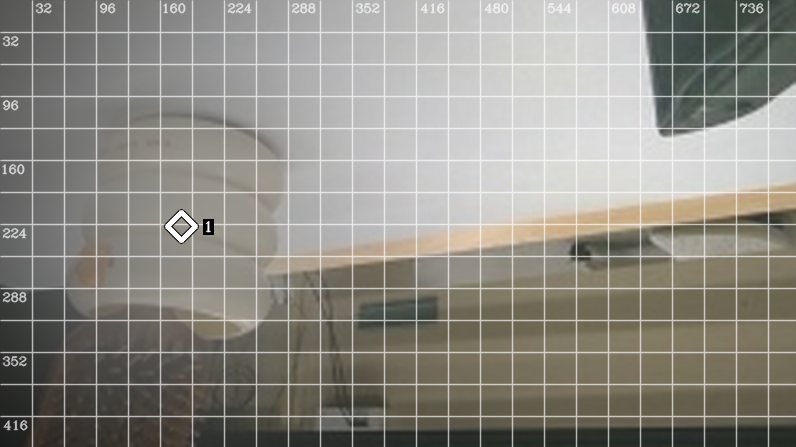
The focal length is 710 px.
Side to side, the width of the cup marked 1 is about 10 cm.
